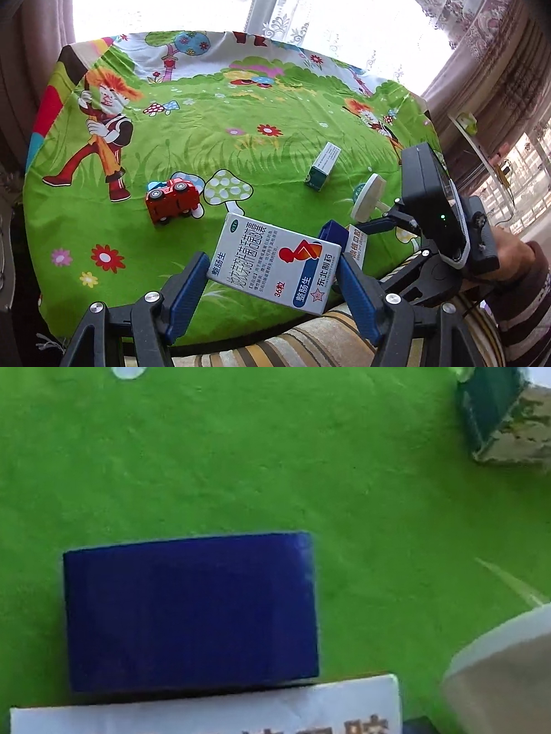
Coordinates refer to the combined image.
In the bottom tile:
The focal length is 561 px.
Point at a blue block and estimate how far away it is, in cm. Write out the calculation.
Location: (190, 611)
Edges: (65, 626), (315, 608)
Size in the image = sqrt((315 - 65)^2 + (626 - 608)^2) = 251 px
Actual size ≈ 4.7 cm
Depth = focal length * actual size / size in the image = 561 * 4.7 / 251 = 10.5 cm
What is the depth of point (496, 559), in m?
0.124
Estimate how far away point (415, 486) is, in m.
0.129
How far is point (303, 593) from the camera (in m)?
0.100
